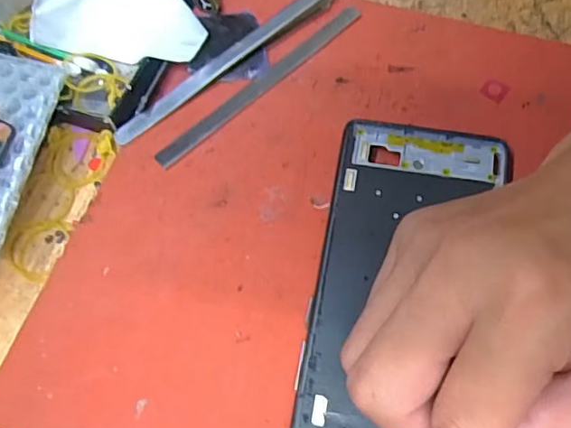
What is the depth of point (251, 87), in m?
0.262
